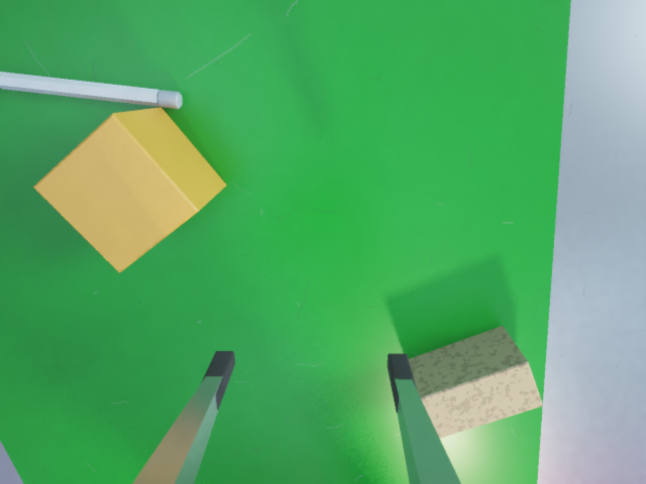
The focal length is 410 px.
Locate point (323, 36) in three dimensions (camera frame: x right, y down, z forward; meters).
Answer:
(0.000, -0.101, 0.201)

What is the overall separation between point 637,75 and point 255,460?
33.6 cm

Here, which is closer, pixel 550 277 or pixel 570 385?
pixel 550 277

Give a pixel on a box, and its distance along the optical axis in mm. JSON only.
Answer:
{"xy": [474, 382], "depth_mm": 228}

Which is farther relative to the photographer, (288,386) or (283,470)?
(283,470)

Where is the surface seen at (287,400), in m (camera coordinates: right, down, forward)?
(-0.025, 0.110, 0.282)

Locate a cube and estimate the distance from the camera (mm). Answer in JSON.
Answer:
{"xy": [130, 185], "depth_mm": 177}

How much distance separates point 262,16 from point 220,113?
0.051 metres

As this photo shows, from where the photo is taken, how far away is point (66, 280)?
0.253m

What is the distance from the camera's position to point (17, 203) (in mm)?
236

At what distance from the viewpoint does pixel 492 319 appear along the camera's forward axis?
0.255m

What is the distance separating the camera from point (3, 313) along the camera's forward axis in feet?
0.863

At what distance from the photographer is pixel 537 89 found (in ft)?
0.679

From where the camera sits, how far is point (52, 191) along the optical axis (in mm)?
179

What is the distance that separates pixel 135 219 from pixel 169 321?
0.331 ft

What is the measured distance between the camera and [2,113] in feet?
0.716

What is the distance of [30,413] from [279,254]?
0.222m

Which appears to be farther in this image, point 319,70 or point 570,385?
point 570,385

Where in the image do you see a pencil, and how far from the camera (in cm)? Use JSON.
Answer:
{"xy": [90, 90], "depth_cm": 20.5}

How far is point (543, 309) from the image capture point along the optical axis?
0.826 ft
